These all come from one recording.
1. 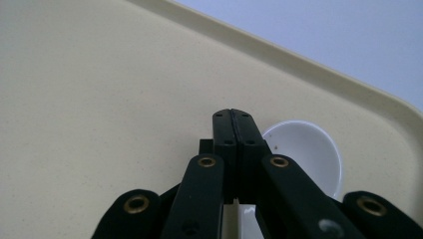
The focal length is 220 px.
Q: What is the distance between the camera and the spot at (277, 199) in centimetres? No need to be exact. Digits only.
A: 6
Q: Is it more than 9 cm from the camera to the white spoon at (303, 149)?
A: Yes.
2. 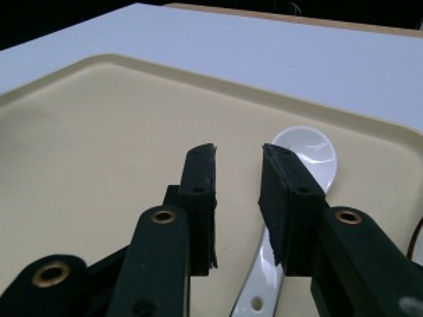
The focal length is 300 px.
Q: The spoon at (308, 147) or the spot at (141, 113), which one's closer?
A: spoon at (308, 147)
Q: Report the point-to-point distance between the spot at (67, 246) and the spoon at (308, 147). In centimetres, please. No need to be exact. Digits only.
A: 16
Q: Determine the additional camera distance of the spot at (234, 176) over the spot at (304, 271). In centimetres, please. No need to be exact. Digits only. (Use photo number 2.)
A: 13
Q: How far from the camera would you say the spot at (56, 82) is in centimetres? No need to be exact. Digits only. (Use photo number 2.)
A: 35
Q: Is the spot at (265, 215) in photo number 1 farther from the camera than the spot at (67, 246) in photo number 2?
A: No.
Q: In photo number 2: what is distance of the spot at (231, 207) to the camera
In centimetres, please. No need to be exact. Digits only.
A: 19
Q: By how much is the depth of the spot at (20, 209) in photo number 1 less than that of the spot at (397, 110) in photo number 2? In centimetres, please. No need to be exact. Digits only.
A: 15
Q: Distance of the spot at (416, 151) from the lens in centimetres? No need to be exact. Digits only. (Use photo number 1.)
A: 12
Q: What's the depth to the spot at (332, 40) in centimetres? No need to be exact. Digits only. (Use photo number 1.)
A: 17
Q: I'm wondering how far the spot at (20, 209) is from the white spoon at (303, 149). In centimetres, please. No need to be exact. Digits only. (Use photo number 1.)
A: 15
